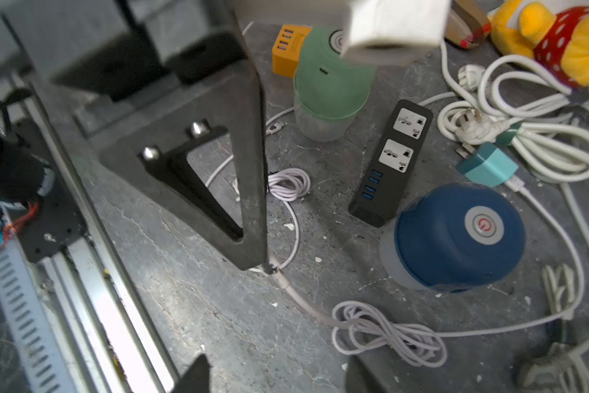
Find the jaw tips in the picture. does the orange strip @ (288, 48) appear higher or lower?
higher
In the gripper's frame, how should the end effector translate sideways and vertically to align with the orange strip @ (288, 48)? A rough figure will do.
right by 7 mm, then up by 136 mm
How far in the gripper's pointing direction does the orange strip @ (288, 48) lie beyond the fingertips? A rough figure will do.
345 mm
